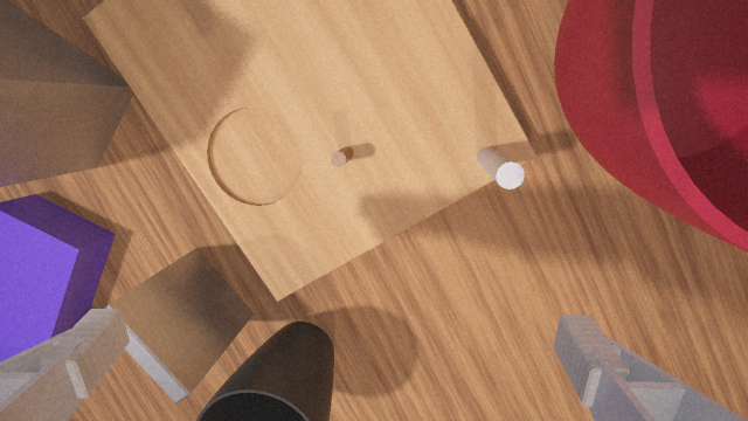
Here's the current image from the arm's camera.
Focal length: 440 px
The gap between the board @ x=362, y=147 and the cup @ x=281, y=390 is 1.5 cm.
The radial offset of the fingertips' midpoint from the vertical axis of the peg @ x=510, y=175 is 5.6 cm.
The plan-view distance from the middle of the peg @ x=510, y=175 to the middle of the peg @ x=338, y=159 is 6.1 cm.
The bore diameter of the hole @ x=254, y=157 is 4.5 cm.
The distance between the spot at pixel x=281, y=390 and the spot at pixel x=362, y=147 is 10.4 cm.
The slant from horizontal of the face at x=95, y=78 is 90 degrees.
